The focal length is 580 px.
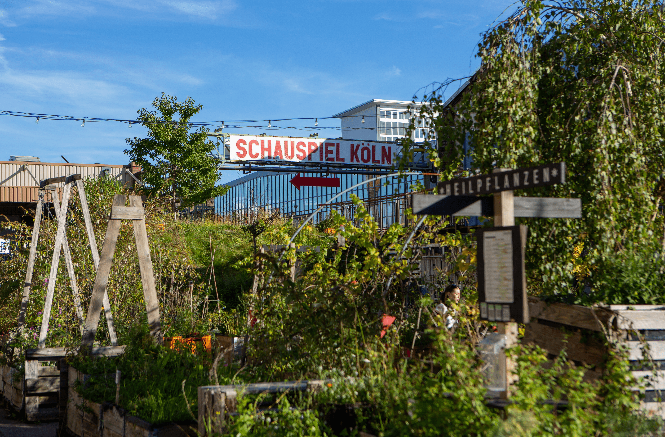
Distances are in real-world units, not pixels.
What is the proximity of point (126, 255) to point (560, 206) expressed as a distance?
645cm

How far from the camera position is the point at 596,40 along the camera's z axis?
5.20 metres

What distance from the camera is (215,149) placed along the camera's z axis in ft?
68.3

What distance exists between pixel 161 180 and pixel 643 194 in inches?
678

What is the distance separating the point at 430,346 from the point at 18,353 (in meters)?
5.44

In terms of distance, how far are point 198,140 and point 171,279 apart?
39.4 ft

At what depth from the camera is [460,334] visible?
381cm

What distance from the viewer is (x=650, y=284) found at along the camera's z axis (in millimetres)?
3967

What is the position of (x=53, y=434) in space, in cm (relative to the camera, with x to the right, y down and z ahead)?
(-293, 227, 605)

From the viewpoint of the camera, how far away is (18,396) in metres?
7.00

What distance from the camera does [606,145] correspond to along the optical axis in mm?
4609

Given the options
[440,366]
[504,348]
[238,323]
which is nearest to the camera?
[504,348]

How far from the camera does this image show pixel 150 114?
1991cm

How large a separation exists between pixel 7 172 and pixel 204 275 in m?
12.2

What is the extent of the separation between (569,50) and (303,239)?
424 inches

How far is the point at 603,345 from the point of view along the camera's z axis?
369 centimetres

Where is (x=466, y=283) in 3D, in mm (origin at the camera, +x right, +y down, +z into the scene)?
(1643, 792, 7051)

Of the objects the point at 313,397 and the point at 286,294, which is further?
the point at 286,294

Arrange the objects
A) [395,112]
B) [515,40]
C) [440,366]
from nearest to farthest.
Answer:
[440,366] → [515,40] → [395,112]

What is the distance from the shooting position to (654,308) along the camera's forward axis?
3.73 m

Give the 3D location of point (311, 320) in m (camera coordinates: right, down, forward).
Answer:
(-0.16, 0.77, 4.35)

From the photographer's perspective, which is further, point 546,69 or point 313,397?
point 546,69

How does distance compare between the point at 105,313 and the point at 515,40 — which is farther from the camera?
the point at 105,313
